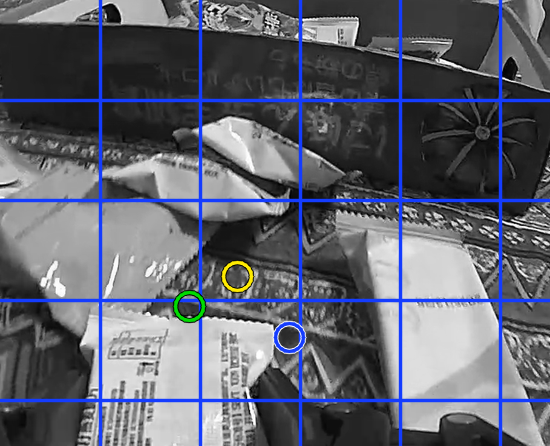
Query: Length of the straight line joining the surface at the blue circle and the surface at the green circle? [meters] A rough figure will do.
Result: 0.04 m.
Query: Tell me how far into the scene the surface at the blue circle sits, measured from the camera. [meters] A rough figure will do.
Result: 0.19 m.
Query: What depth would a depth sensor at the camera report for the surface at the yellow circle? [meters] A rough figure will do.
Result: 0.21 m.
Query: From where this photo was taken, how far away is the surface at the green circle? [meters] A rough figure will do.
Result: 0.19 m.
